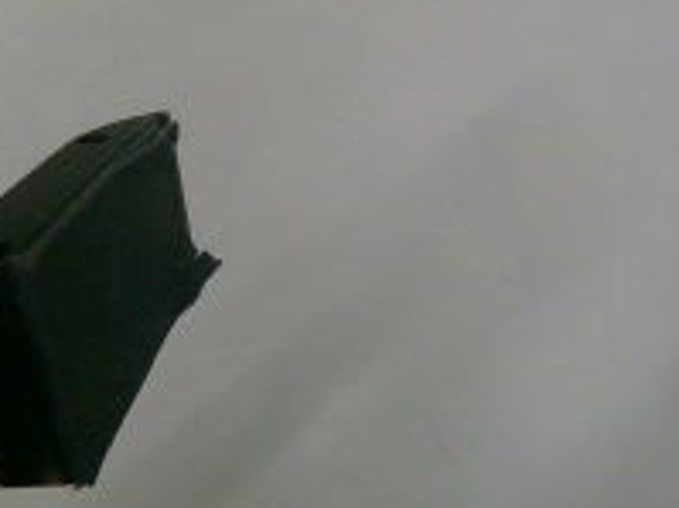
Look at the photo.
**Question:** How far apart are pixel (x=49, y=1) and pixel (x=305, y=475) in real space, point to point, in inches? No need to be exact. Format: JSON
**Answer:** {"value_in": 5}

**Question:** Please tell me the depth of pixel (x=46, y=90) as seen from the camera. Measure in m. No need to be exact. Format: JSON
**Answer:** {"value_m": 0.17}

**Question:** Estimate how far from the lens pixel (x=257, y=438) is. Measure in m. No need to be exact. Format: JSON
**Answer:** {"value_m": 0.15}

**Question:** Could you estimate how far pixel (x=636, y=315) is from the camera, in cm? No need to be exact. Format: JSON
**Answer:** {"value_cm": 16}

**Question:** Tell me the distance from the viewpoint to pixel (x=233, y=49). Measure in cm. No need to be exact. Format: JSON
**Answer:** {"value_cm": 18}

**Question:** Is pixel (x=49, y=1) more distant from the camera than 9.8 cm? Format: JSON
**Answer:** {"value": true}

